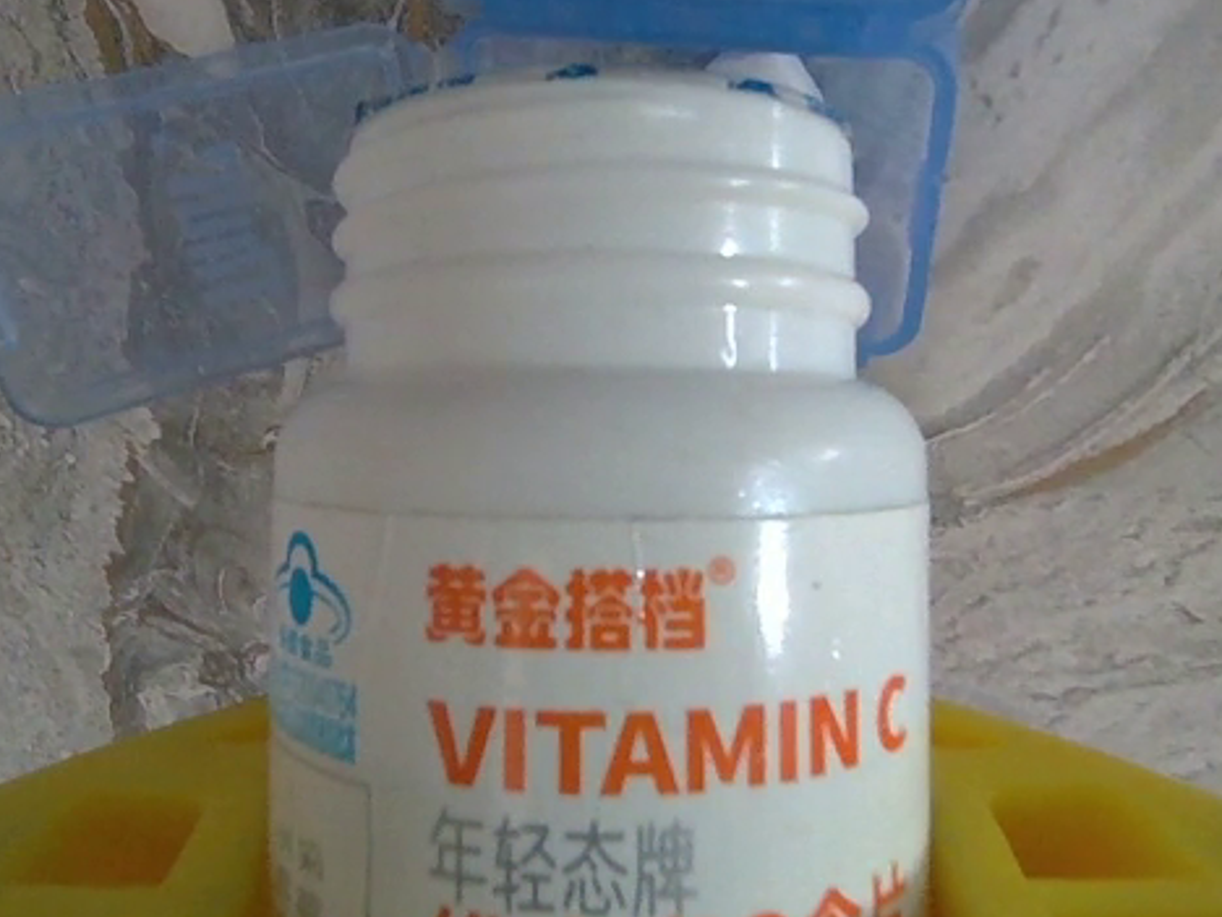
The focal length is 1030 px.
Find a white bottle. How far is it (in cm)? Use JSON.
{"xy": [601, 683], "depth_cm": 5.5}
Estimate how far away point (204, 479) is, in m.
0.169
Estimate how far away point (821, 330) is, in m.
0.065
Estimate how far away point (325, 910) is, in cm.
5.9
